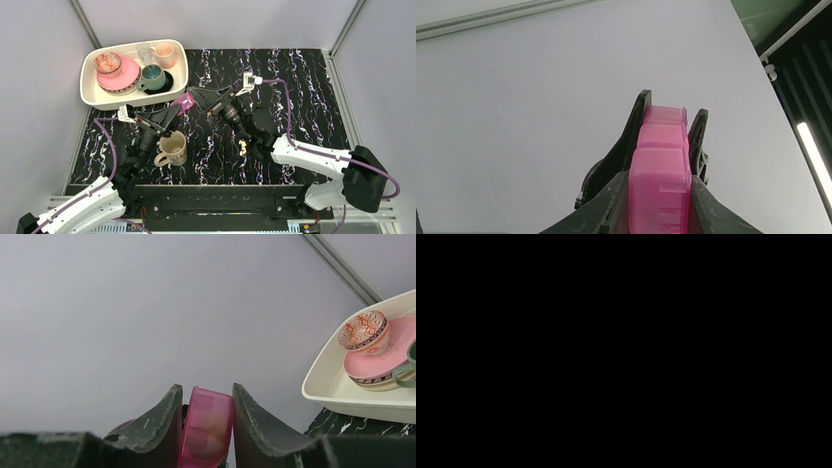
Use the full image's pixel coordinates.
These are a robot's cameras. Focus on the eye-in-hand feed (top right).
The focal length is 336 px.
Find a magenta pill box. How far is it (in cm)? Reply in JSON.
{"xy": [659, 194], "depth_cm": 12.3}
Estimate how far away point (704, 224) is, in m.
0.088
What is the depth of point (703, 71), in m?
0.960
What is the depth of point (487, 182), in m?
0.786
